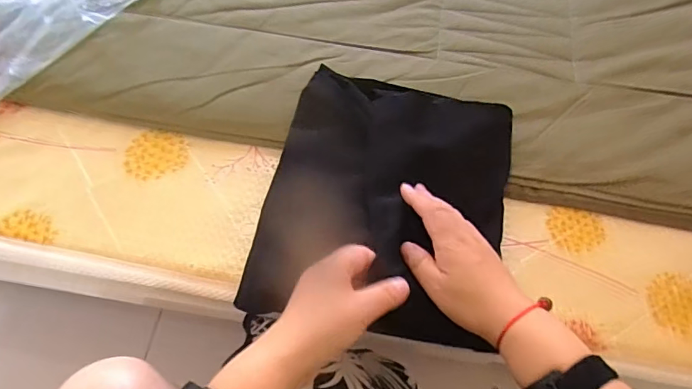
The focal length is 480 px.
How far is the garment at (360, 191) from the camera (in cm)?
49.0
